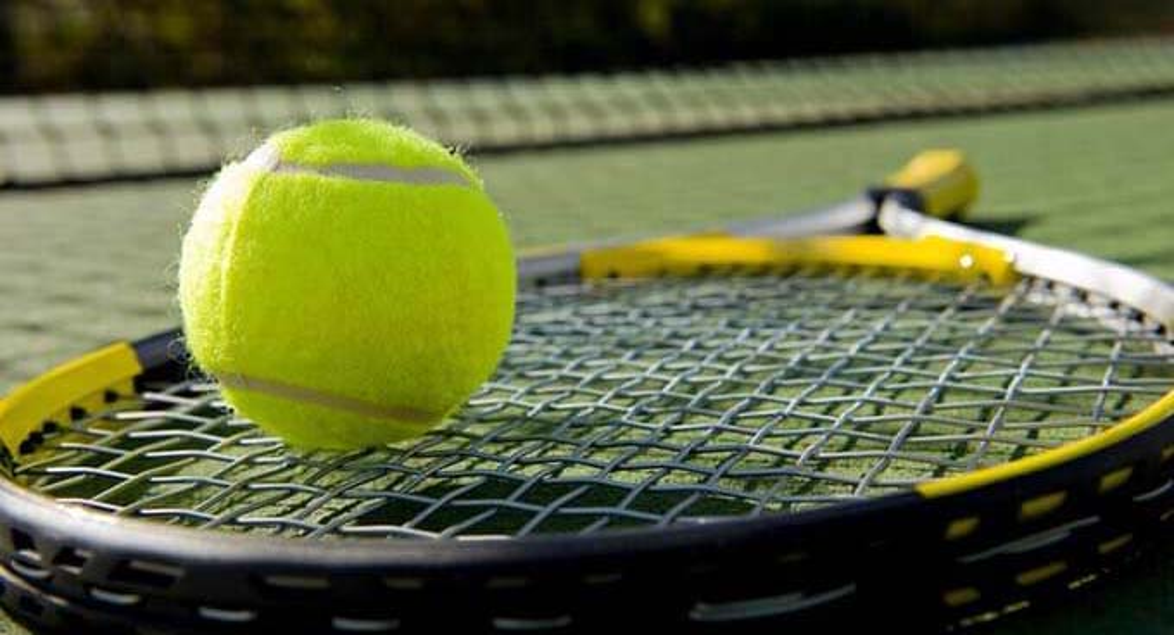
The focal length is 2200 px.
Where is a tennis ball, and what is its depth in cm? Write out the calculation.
Position in the image: (346, 285)
Endpoints: (180, 302), (511, 264)
Size in pixels = √((511 - 180)² + (302 - 264)²) = 333 px
True size ≈ 6.6 cm
Depth = focal length × true size / size in pixels = 2200 × 6.6 / 333 = 43.6 cm
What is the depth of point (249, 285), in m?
0.429
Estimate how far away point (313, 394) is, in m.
0.431
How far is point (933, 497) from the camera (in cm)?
35.5
